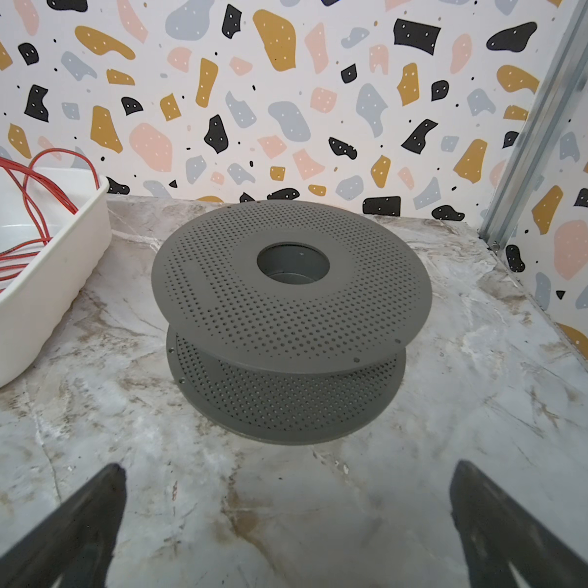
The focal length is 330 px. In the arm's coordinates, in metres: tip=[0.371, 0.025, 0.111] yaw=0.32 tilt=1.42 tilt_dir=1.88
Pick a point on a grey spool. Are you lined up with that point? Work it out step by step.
Grey spool: at (284, 306)
Where the gripper would land, going straight down: below the picture
Error right in the picture ≈ 0.002 m
Error up in the picture ≈ 0.115 m
Picture right, in the arm's axes = (cos(yaw), sin(yaw)) = (cos(0.32), sin(0.32)) = (0.949, 0.315)
Picture up, in the arm's axes = (-sin(yaw), cos(yaw)) = (-0.315, 0.949)
Move = error right × picture right + error up × picture up = 0.002 × (0.949, 0.315) + 0.115 × (-0.315, 0.949) = (-0.034, 0.110) m
Goal = tip + move = (0.371, 0.025) + (-0.034, 0.110) = (0.337, 0.135) m
Distance to move = √((-0.034)² + 0.110²) = 0.115 m
Lined up (within 0.02 m)? 0.115 ≥ 0.02, so no
